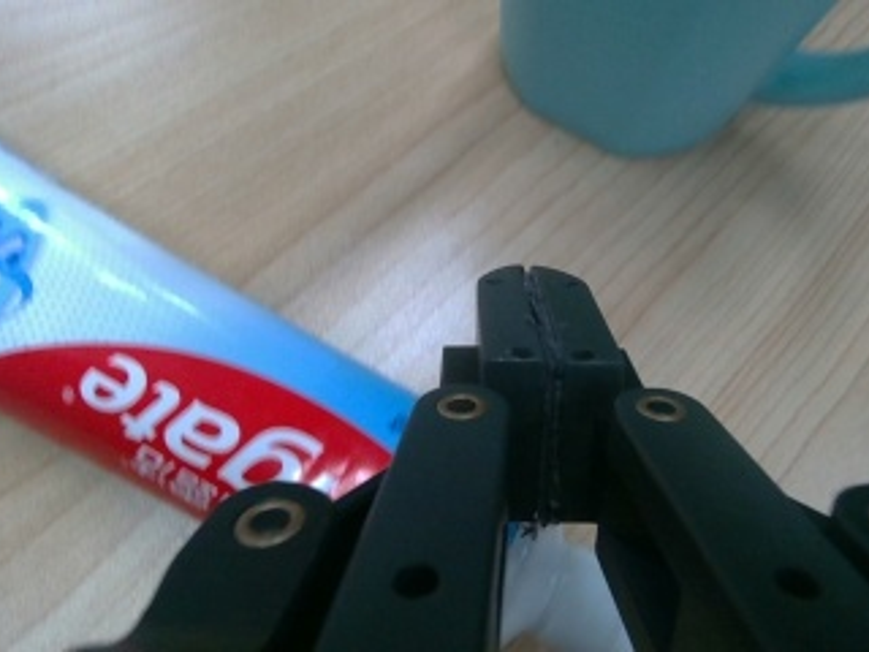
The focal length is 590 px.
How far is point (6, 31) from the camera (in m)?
0.159
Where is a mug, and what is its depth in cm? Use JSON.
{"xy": [639, 71], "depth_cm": 13.1}
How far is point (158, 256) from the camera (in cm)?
12.2
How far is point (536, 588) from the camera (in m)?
0.103
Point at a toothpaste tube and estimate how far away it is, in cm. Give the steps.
Position in the image: (74, 327)
Opposite edges: (51, 436), (164, 254)
Apparent span = √((164 - 51)² + (436 - 254)²) = 214 px
True span ≈ 4.0 cm
Distance = focal length × true span / apparent span = 590 × 4.0 / 214 = 11.0 cm
